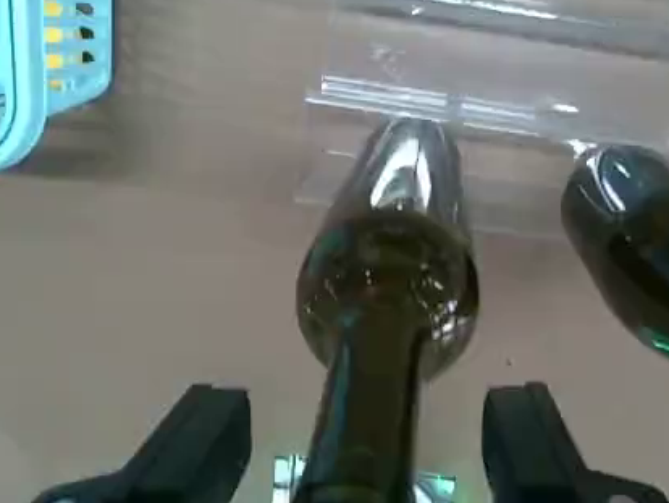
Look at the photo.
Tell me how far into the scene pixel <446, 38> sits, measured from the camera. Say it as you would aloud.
fifty-three centimetres
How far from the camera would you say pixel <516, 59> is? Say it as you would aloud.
fifty-three centimetres
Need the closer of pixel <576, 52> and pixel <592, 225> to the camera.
pixel <592, 225>
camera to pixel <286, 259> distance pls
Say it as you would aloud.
sixty-three centimetres
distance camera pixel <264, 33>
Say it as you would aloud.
fifty-five centimetres
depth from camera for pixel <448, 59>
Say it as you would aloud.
fifty-four centimetres
